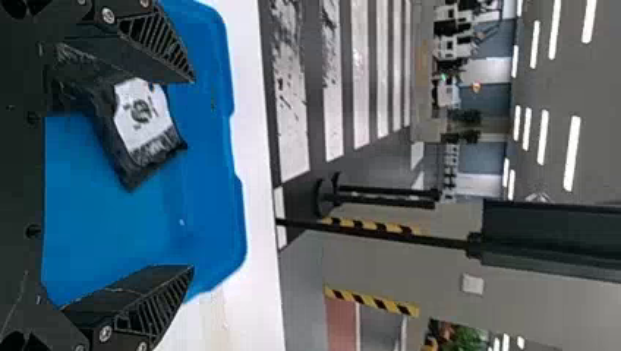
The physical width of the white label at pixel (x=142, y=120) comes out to 0.051 m.
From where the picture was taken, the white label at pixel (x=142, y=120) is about 0.308 m away.
